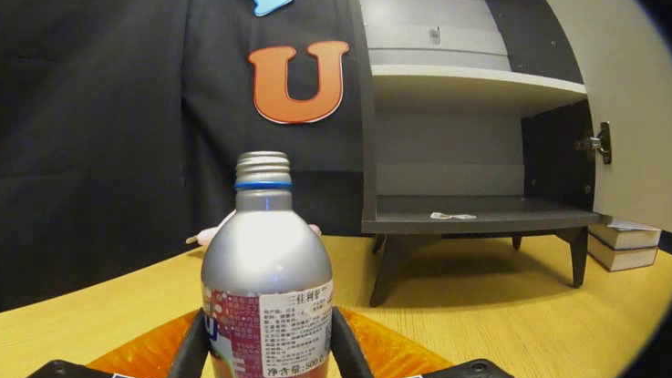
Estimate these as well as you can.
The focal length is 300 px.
The spot at pixel (232, 130): how much farther than the spot at pixel (166, 361) (millimeters)? Answer in JSON.

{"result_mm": 688}

Depth reading at the silver bottle at (264, 260) (millimeters)? Answer in JSON.

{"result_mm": 99}

What's the distance to the spot at pixel (477, 297) from the camera position (millimeters)? Answer in JSON.

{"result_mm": 358}

How much distance separates the camera from the spot at pixel (86, 263) (millimeters)? Answer in JSON.

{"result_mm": 526}

Find the distance between the silver bottle at (264, 260) and the spot at pixel (477, 297). (Unit: millimeters) Answer in JSON.

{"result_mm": 377}

Distance of the spot at pixel (237, 243) from the lens (millimeters)? Answer in JSON.

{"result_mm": 103}

Can you see whether the spot at pixel (187, 13) or the spot at pixel (313, 374) is farther from the camera? Answer in JSON.

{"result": "spot at pixel (187, 13)"}

